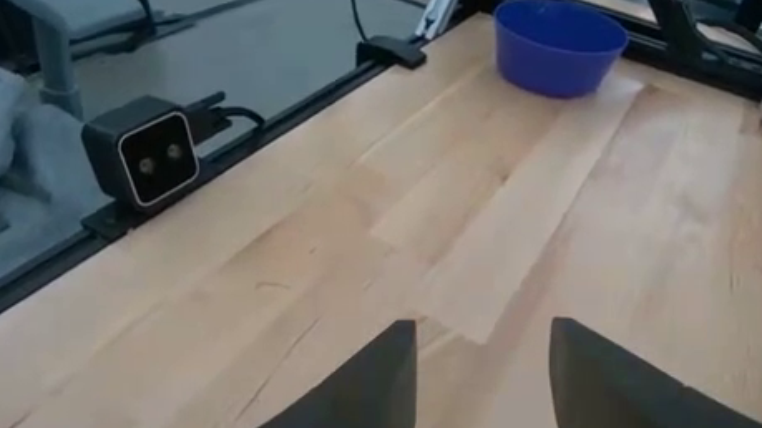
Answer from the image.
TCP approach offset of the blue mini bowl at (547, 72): 382 mm
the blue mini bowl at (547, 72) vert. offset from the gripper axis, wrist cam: up: 38 mm
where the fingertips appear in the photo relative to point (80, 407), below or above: above
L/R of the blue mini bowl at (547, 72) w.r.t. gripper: right
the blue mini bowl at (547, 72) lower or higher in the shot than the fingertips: higher
